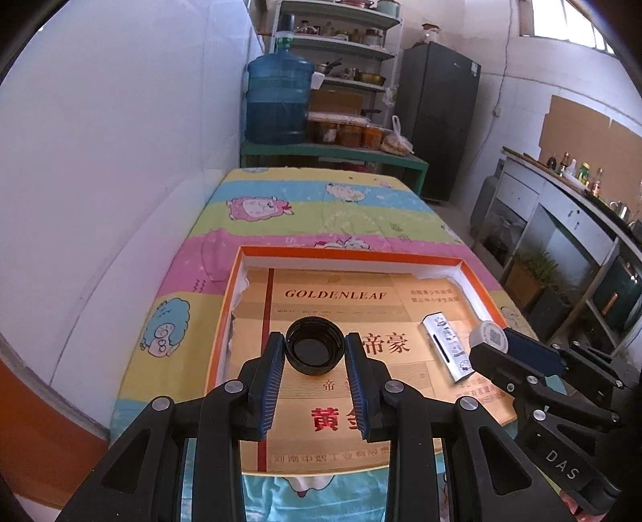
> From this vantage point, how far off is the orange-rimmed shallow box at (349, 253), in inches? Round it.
That's 12 inches.
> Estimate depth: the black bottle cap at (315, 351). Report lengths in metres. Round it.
About 0.12 metres.
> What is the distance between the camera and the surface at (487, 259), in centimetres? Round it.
That's 130 centimetres.
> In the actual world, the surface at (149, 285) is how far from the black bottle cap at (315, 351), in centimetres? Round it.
The distance is about 22 centimetres.
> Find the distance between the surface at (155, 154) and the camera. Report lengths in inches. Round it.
It's roughly 9 inches from the lens.
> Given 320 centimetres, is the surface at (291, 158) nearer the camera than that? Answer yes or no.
yes
